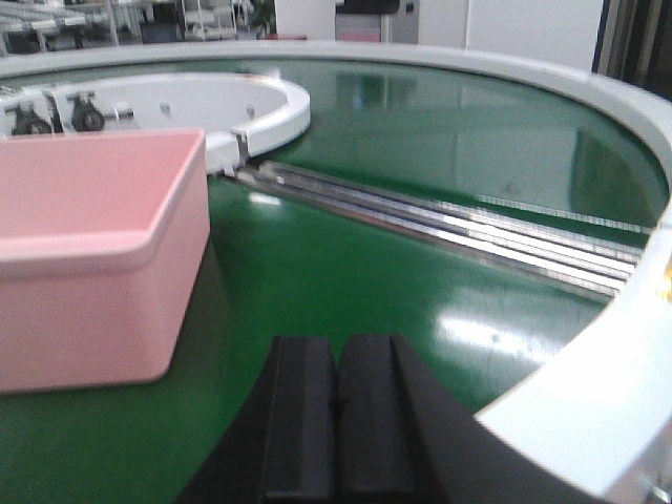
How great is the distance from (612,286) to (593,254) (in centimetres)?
5.1

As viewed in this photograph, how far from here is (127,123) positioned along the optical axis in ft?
3.590

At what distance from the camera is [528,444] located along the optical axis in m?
0.236

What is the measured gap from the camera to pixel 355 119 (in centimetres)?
90.3

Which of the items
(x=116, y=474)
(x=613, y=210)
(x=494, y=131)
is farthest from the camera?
(x=494, y=131)

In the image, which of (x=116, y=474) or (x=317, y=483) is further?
(x=116, y=474)

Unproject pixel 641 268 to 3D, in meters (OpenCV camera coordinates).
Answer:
(0.202, 0.022, 0.347)

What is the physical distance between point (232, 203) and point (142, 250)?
1.009ft

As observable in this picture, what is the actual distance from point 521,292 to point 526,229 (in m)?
0.118

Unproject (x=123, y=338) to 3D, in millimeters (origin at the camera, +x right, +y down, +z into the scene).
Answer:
(-130, 63, 321)

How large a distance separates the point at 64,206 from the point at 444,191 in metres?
0.404

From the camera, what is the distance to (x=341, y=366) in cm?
10.4

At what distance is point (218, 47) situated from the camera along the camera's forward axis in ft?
5.287

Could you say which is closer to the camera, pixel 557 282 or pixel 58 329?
pixel 58 329

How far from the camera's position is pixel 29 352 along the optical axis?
0.318 m

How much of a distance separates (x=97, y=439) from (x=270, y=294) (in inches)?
6.58

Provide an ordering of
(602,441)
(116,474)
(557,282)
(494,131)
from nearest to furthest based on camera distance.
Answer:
(602,441) < (116,474) < (557,282) < (494,131)

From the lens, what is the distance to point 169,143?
491 mm

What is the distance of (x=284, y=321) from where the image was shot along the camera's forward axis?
0.395 metres

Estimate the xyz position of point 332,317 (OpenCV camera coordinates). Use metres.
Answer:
(-0.003, 0.063, 0.397)

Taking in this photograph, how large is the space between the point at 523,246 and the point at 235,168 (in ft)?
1.274

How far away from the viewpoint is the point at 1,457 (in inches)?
11.54

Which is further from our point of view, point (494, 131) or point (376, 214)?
point (494, 131)
